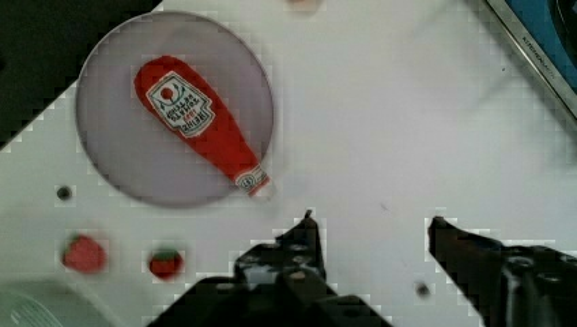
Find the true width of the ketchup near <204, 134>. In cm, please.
6.1 centimeters
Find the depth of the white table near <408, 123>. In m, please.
0.533 meters
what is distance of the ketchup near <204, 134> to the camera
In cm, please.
49.0 centimeters
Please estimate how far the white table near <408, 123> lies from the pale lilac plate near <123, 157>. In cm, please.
36.2 centimeters
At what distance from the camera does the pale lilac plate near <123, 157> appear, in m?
0.528 meters
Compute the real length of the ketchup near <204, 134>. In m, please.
0.198 meters
